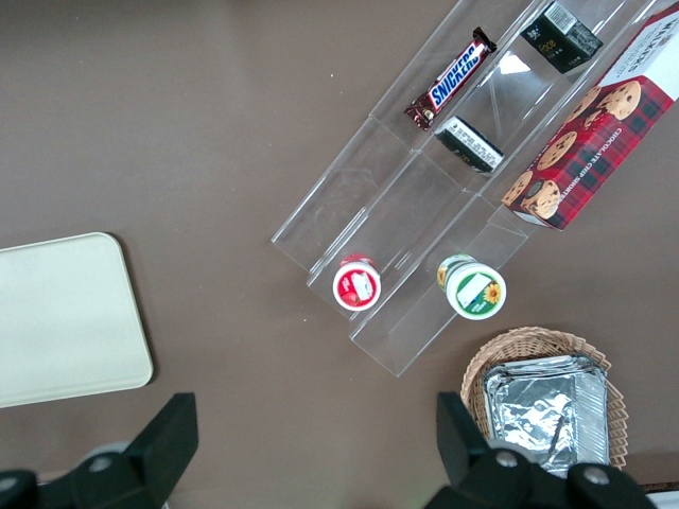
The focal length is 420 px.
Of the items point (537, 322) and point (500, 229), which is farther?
point (537, 322)

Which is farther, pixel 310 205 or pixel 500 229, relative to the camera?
pixel 310 205

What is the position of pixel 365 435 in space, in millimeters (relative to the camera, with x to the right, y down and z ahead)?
(31, 297, 680)

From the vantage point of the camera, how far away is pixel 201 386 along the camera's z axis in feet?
2.23

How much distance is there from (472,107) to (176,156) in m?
0.43

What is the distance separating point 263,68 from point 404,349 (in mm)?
445

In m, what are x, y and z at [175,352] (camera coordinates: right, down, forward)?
(-0.272, 0.162, 0.674)

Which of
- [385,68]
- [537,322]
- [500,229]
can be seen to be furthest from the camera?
[537,322]

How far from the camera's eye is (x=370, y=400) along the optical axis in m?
0.67

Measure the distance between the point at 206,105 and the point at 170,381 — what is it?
1.425 ft

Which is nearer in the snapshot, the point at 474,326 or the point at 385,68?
the point at 385,68

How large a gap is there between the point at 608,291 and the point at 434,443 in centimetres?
35.4

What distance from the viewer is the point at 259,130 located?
1.980 feet

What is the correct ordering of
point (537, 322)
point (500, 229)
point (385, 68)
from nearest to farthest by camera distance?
point (500, 229) → point (385, 68) → point (537, 322)

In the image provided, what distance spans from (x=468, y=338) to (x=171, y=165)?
51.6 centimetres

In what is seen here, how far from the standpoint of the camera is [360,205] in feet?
2.03

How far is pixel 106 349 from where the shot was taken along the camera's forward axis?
2.221 ft

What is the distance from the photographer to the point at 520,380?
0.60 m

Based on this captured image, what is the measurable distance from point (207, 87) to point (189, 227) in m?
0.20

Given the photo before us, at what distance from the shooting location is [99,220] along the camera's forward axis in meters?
0.64

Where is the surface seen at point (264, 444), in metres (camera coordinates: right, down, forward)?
(-0.133, 0.317, 0.692)

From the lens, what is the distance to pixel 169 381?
68.3 centimetres

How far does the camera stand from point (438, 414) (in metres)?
0.14
